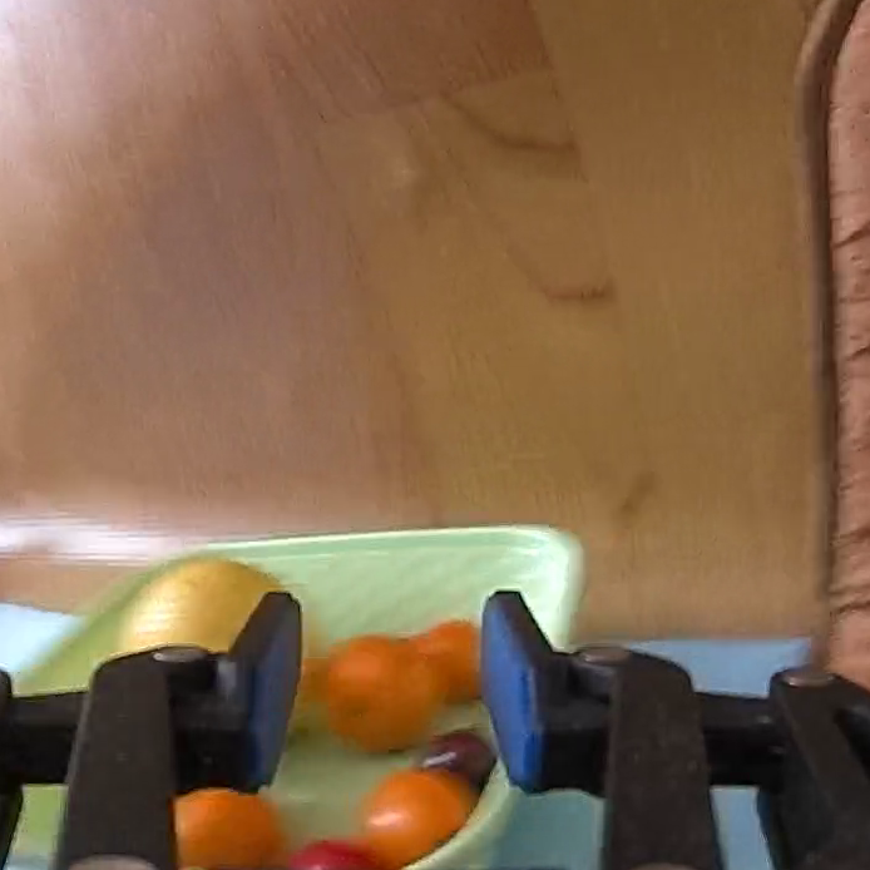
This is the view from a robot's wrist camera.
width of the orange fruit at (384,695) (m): 0.037
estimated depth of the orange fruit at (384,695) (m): 0.276
